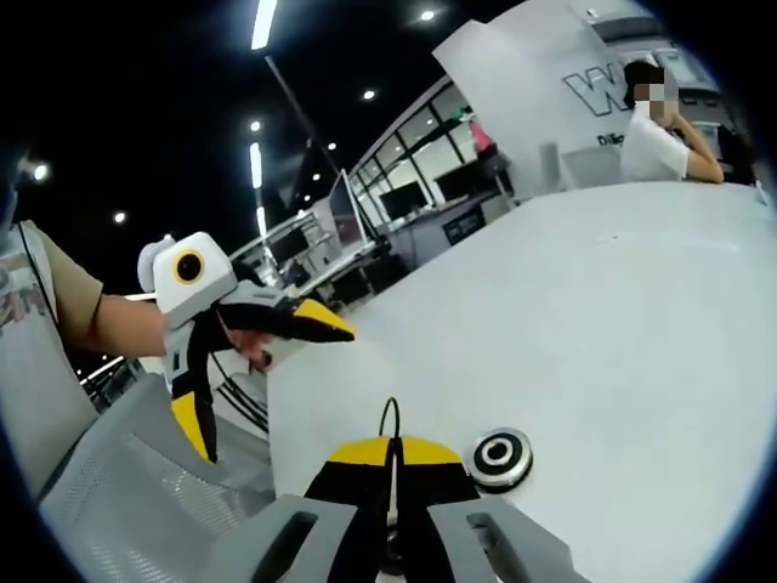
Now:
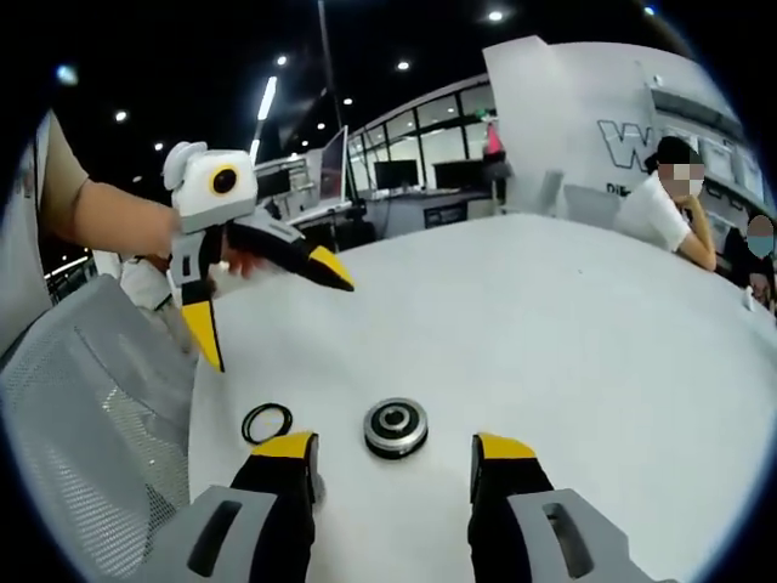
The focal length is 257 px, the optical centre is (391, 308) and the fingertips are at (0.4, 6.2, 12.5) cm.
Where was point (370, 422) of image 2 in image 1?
[473, 461]
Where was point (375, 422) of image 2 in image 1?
[479, 460]
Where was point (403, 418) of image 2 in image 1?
[506, 449]
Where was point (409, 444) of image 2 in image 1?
[517, 475]
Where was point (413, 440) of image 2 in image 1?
[520, 469]
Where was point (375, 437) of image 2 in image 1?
[482, 476]
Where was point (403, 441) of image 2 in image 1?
[511, 473]
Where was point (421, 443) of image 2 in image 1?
[528, 471]
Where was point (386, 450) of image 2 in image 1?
[495, 485]
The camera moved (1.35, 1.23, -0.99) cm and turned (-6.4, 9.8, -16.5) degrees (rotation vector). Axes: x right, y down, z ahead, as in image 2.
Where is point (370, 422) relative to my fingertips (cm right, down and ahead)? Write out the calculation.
Same point in image 1: (473, 461)
Lens distortion: too large to triangulate
Estimated depth ≈ 15.8 cm
Right of the camera ≈ -1.4 cm
Down from the camera ≈ 7.5 cm
From the fingertips = (right, down, depth) − fingertips = (-1.4, 7.5, 15.8) − (0.4, 6.2, 12.5) = (-1.8, 1.3, 3.3) cm
Between the fingers? no
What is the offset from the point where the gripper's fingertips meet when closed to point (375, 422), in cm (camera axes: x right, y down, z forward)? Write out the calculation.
Same point in image 1: (479, 460)
Lens distortion: too large to triangulate
Estimated depth ≈ 15.7 cm
Right of the camera ≈ -1.0 cm
Down from the camera ≈ 7.5 cm
From the fingertips = (right, down, depth) − fingertips = (-1.0, 7.5, 15.7) − (0.4, 6.2, 12.5) = (-1.4, 1.3, 3.2) cm
Between the fingers? no
